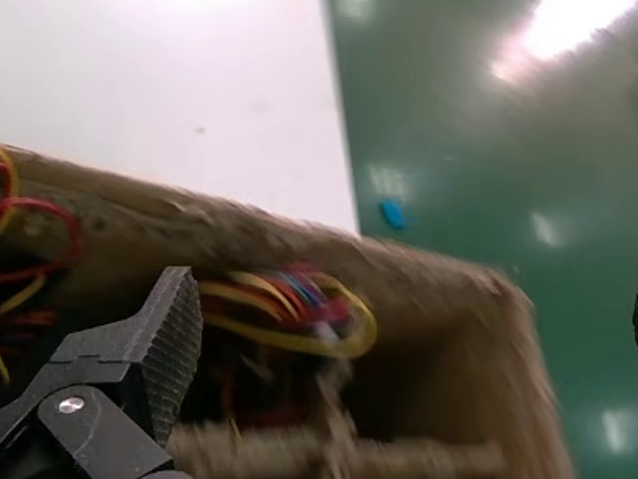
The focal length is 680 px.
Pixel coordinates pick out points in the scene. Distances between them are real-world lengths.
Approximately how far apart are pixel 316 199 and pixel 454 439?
1.284 feet

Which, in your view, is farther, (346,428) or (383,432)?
(383,432)

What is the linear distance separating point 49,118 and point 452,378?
40.0cm

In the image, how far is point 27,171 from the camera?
0.744 ft

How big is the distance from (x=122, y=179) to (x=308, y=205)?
17.36 inches

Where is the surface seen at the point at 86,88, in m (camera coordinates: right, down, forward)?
(-0.197, -0.129, 0.600)

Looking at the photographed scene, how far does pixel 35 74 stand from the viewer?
0.580m

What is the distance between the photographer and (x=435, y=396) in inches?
13.72

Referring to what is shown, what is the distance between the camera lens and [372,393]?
0.380 metres

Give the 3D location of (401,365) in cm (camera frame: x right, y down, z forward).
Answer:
(4.5, 6.8, 36.7)

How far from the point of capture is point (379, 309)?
315 millimetres

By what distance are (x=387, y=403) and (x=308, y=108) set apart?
439 millimetres

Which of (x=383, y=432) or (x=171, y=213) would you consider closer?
(x=171, y=213)

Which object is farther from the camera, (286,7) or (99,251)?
(286,7)

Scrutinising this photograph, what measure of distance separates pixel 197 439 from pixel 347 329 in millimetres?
73

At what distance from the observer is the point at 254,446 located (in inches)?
9.88

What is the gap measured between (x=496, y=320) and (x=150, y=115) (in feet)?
1.337

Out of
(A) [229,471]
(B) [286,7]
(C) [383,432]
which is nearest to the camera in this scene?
(A) [229,471]

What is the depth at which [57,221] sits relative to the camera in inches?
9.44

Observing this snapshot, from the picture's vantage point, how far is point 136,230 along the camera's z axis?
0.251 metres

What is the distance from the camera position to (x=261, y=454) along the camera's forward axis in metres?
0.251

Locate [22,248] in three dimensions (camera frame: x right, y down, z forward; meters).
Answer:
(-0.103, 0.003, 0.245)

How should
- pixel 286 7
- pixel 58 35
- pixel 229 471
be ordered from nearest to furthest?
pixel 229 471 → pixel 58 35 → pixel 286 7
